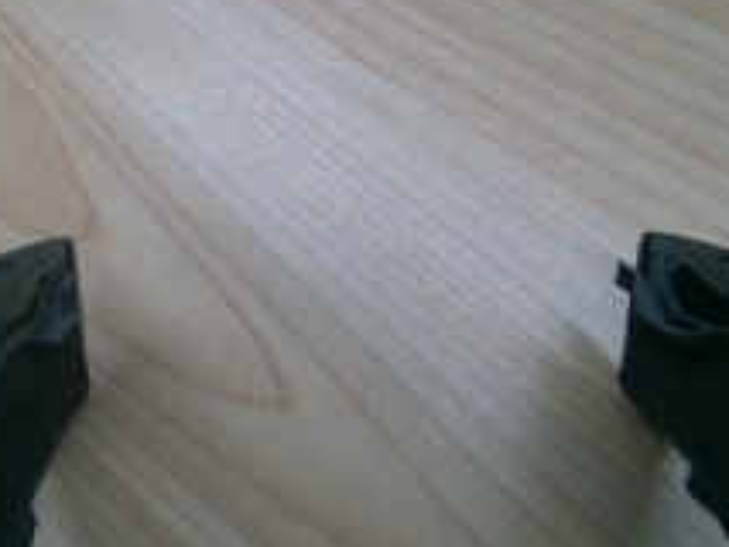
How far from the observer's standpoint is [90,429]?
3.84 inches

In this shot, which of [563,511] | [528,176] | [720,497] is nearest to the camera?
[720,497]

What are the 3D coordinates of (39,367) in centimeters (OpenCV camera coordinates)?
(-3.3, 0.9, 7.2)

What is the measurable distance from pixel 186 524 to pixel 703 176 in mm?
97

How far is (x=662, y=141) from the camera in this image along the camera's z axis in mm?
129

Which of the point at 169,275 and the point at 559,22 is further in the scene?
the point at 559,22

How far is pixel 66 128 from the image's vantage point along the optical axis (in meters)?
0.119

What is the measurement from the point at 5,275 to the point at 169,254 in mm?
36

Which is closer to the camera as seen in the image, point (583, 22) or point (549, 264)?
point (549, 264)

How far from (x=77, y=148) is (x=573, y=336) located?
0.272ft

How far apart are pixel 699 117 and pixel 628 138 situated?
14mm

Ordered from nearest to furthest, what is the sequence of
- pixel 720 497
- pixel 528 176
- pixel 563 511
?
pixel 720 497, pixel 563 511, pixel 528 176

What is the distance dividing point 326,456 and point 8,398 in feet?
0.146

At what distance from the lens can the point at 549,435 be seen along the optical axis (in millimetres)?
104

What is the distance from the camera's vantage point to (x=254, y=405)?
0.101 meters

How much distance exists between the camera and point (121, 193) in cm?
11.5

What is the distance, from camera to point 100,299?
0.107 m

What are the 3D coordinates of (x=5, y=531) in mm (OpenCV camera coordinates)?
(-33, 24, 67)

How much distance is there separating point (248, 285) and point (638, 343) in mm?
53

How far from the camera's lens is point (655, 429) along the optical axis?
0.107 meters

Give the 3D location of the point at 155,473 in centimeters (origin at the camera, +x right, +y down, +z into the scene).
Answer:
(-2.7, 2.6, 9.6)

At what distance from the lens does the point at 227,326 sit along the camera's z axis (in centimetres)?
10.7
